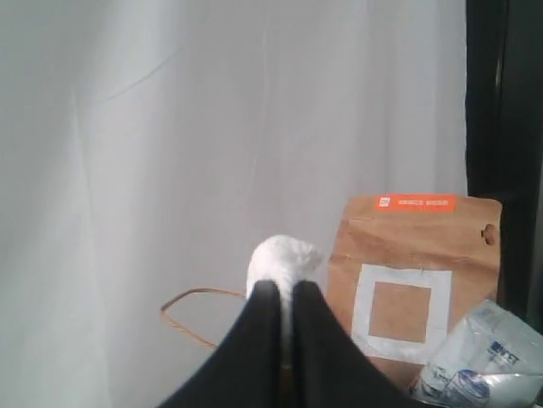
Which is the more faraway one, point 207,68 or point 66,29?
point 207,68
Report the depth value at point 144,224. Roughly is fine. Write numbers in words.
forty-eight centimetres
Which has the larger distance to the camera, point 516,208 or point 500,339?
point 516,208
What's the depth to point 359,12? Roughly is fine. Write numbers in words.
sixty-nine centimetres
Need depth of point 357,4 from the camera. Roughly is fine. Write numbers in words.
sixty-nine centimetres
